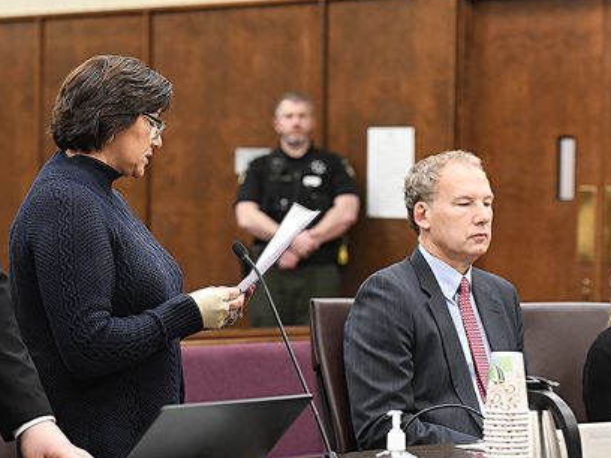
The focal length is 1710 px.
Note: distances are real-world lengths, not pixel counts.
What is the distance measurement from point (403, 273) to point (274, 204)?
16.2ft

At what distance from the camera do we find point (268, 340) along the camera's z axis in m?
5.64

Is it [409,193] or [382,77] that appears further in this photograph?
[382,77]

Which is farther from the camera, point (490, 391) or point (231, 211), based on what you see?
point (231, 211)

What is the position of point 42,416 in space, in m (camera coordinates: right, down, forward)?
(-0.49, 0.35, 3.18)

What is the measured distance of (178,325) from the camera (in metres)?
3.56

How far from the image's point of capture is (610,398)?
488cm

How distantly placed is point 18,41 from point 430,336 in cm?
718

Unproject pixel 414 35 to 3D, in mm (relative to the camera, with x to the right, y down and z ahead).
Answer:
(590, -1053, 9305)

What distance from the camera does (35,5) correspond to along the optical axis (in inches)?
429

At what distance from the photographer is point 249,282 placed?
3687mm

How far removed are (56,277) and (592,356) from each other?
2001 mm

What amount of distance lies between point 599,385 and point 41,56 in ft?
21.8

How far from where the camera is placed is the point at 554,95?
29.4 feet

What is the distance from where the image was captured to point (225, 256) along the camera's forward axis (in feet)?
33.0

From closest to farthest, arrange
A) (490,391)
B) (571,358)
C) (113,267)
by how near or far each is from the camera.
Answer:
1. (490,391)
2. (113,267)
3. (571,358)

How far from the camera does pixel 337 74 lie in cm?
965

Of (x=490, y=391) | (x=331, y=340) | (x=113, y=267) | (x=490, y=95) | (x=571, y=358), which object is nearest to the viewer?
(x=490, y=391)

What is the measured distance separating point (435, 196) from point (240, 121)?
5.61 m

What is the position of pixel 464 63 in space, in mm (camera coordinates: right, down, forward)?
(855, -888, 9193)

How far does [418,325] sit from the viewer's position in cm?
428

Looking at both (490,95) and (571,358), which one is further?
(490,95)

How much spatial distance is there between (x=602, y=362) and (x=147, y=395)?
176cm
